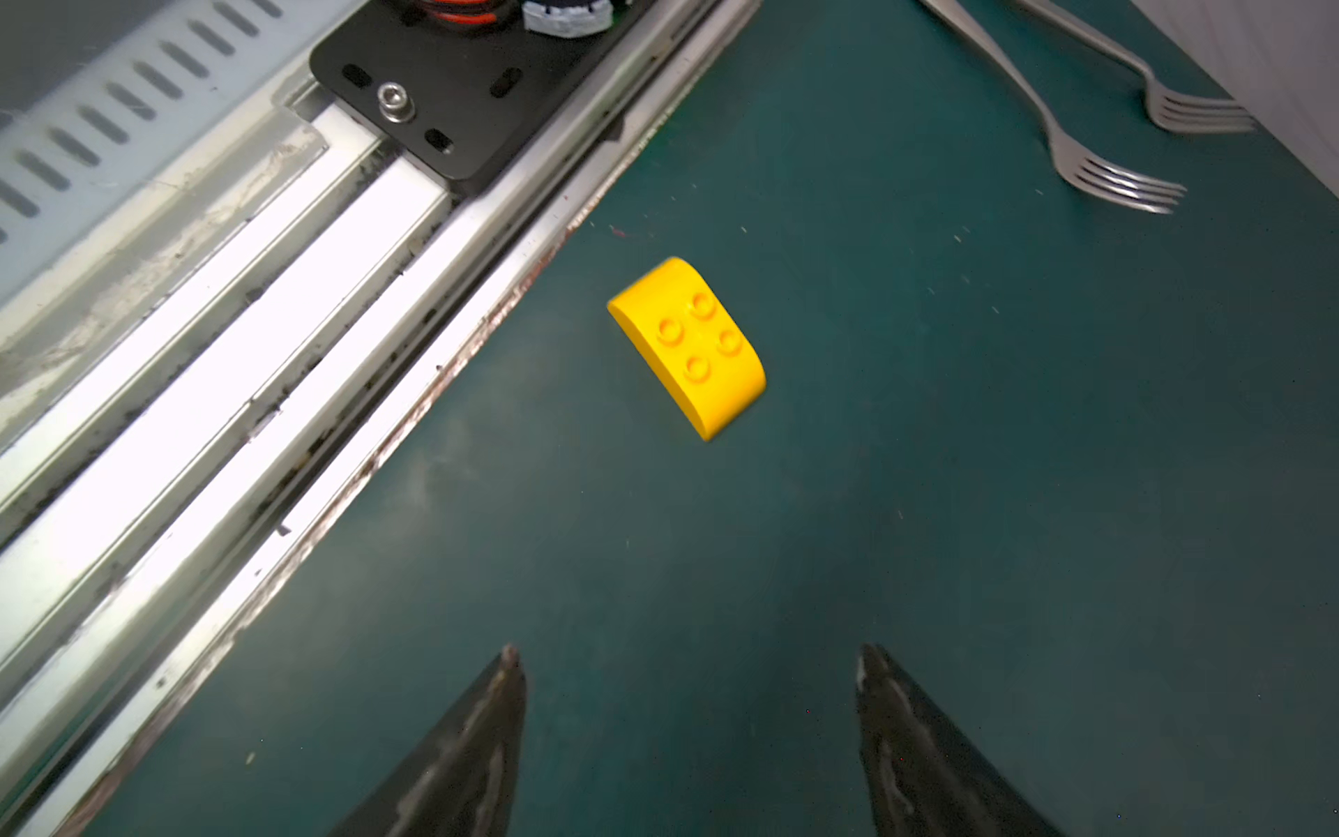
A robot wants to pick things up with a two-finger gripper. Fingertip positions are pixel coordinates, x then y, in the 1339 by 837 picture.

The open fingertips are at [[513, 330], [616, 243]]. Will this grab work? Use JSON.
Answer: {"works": false, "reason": "misses"}

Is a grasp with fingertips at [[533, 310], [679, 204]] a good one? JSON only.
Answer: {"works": false, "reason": "misses"}

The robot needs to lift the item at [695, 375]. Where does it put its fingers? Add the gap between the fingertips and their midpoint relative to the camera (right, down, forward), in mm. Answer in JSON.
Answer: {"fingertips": [[635, 393], [735, 310]], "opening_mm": 57, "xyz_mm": [5, -24, 198]}

